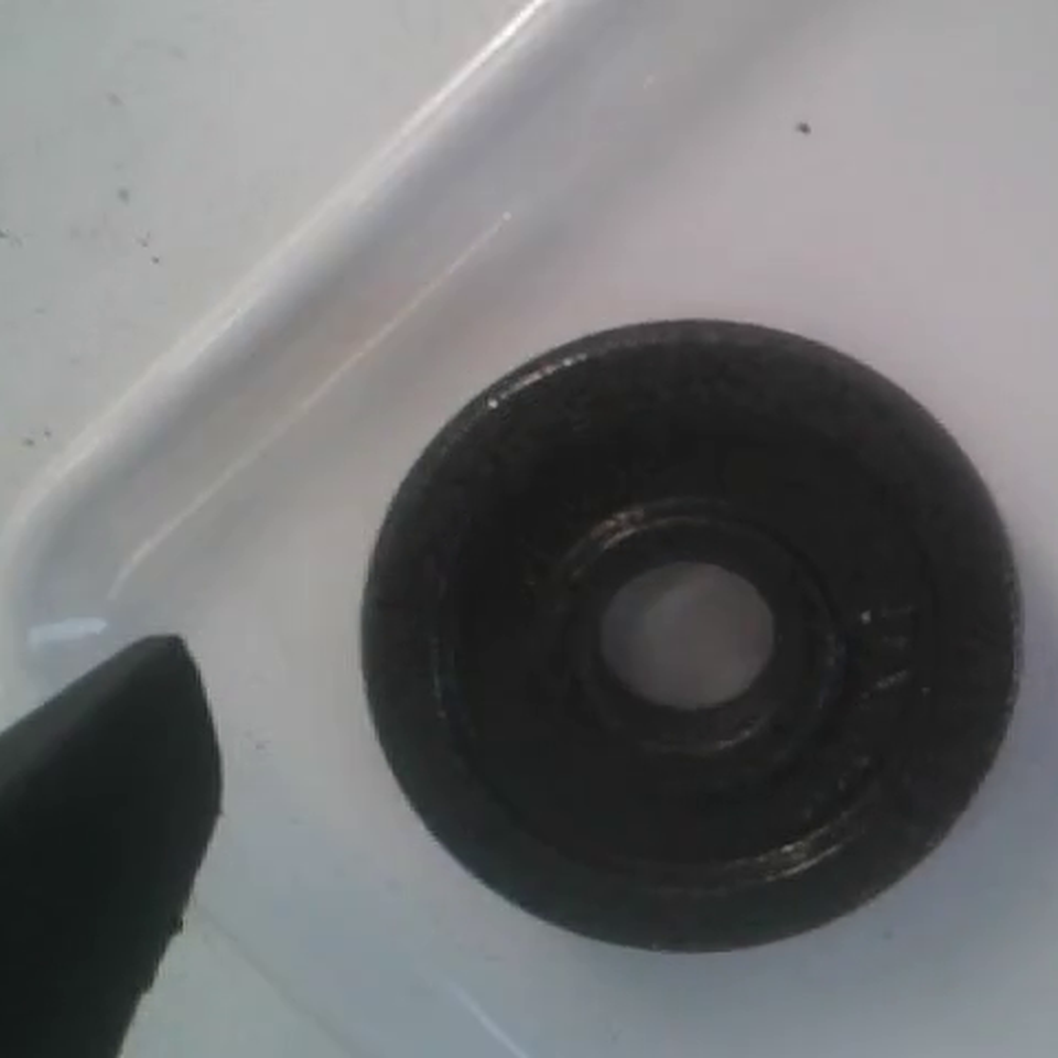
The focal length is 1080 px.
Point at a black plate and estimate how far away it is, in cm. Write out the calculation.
Position in the image: (474, 730)
Edges: (362, 637), (1019, 637)
Apparent size = 1019 - 362 = 657 px
Real size ≈ 8.9 cm
Distance = focal length * real size / apparent size = 1080 * 8.9 / 657 = 14.6 cm
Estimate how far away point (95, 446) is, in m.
0.165
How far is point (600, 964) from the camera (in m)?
0.172
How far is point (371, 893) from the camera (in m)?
0.172
